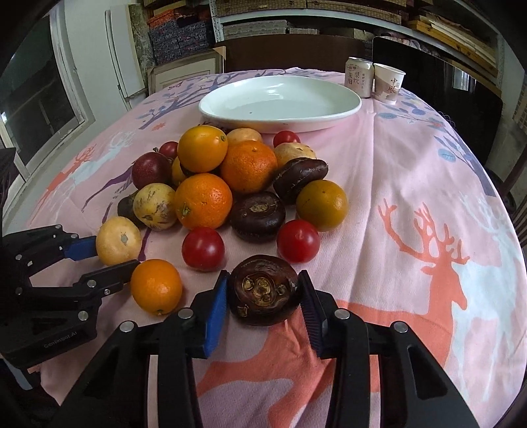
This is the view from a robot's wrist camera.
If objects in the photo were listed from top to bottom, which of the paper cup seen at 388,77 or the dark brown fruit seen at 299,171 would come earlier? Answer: The paper cup.
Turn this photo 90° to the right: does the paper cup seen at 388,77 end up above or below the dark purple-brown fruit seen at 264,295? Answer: Below.
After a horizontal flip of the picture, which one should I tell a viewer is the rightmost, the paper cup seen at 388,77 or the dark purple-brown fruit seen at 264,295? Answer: The dark purple-brown fruit.
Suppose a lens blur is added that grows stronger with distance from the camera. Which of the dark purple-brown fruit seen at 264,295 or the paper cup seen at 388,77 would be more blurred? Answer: The paper cup.
